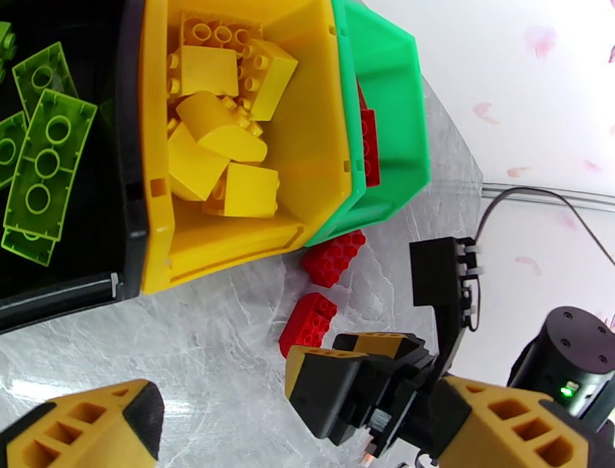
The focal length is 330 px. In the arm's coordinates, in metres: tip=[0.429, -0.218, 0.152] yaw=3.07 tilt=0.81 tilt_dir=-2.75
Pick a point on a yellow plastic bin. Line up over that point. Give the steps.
Yellow plastic bin: pixel (231, 246)
Going straight down, the gripper lands at: (149, 291)
Gap right in the picture ≈ 0.037 m
Gap up in the picture ≈ 0.032 m
Picture right, in the arm's axes = (cos(yaw), sin(yaw)) = (cos(3.07), sin(3.07)) = (-0.997, 0.072)
Picture up, in the arm's axes = (-sin(yaw), cos(yaw)) = (-0.072, -0.997)
Move = gap right * picture right + gap up * picture up = 0.037 * (-0.997, 0.072) + 0.032 * (-0.072, -0.997) = (-0.039, -0.029) m
New position = tip + move = (0.429, -0.218) + (-0.039, -0.029) = (0.390, -0.247) m
Length of the move = sqrt((-0.039)^2 + (-0.029)^2) = 0.049 m
Lined up before moving (within 0.02 m)? 0.049 >= 0.02, so no
